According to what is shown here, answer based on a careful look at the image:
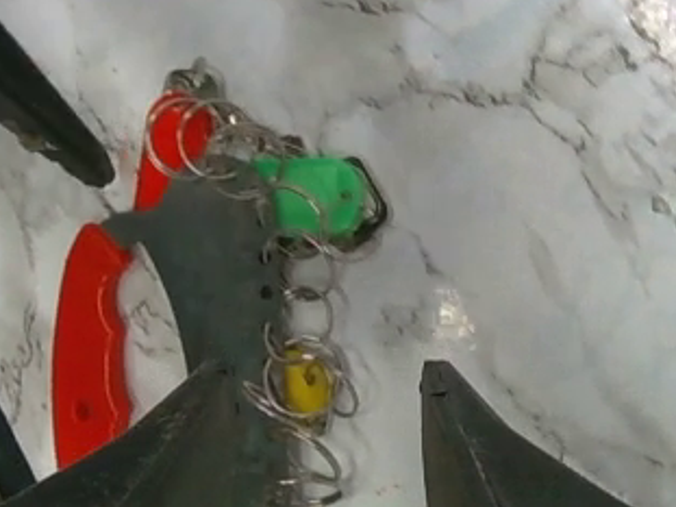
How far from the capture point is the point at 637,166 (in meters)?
0.207

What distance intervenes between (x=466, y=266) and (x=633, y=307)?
0.143 feet

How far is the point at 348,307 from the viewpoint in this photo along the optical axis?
0.239 metres

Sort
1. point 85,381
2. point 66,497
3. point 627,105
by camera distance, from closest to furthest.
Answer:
point 66,497
point 627,105
point 85,381

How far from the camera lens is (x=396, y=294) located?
0.766 ft

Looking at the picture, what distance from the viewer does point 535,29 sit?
0.217 meters

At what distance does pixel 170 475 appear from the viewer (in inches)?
3.77

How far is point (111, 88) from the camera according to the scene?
0.275 metres

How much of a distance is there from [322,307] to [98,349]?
0.253 ft

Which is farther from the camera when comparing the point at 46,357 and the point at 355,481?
the point at 46,357

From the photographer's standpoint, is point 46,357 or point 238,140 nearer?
point 238,140

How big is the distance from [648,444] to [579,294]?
0.040 meters

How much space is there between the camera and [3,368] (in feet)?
0.966

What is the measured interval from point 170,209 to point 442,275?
86 mm

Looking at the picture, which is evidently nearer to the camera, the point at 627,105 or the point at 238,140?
the point at 627,105

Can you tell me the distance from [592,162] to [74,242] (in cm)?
16.0

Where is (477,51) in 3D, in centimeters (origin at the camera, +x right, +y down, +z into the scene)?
(3.7, -5.3, 22.4)

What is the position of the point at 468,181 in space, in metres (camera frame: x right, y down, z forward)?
(0.034, -0.019, 0.225)

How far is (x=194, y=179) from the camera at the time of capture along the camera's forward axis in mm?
254

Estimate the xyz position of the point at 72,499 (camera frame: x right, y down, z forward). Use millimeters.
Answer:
(-27, 25, 87)

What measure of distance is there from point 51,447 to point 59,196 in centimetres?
8.3

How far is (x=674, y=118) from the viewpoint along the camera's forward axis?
20.3 centimetres

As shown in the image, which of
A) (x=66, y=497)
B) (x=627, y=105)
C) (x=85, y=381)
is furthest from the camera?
(x=85, y=381)
